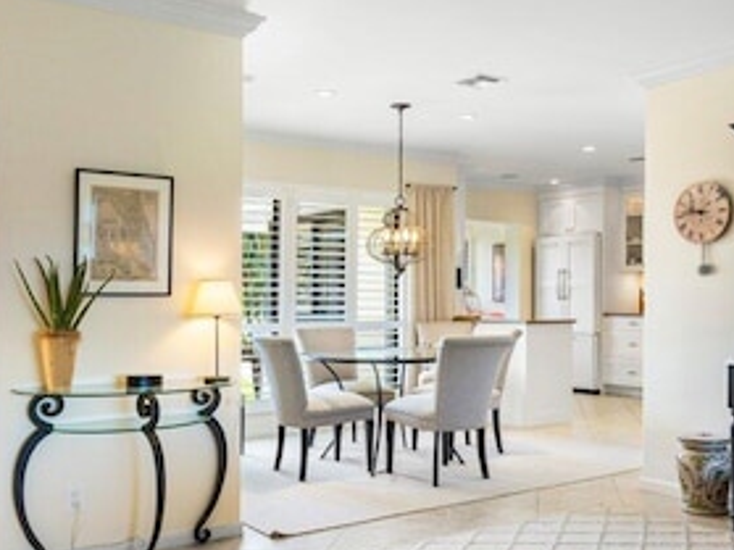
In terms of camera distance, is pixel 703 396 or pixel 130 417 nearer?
pixel 130 417

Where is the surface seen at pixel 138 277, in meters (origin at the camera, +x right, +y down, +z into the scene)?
(-1.03, 0.02, 3.92)

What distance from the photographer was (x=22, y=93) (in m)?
3.69

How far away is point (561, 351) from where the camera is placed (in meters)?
7.71

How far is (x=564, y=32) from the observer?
14.6ft

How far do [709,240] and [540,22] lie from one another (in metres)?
1.53

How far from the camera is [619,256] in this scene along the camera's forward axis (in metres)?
9.81

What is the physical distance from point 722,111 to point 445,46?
1.56 m

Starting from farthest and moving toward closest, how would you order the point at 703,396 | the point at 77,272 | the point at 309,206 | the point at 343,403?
the point at 309,206, the point at 343,403, the point at 703,396, the point at 77,272

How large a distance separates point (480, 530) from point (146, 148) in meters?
2.44

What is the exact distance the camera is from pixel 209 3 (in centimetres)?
403

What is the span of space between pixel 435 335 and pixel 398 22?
4.15m

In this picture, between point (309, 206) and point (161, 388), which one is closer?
point (161, 388)

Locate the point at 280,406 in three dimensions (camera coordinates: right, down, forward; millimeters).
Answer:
(-561, 870, 5598)

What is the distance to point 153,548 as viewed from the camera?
3.70 m

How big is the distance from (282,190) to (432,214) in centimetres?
159

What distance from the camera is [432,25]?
14.4ft

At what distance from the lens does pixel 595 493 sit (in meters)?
4.94

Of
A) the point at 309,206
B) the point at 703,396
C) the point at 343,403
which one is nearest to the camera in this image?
the point at 703,396

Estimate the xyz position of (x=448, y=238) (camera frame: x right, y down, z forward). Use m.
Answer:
(0.81, -0.35, 8.32)

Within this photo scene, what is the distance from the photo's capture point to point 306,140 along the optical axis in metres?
7.47

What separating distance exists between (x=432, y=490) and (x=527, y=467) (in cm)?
98
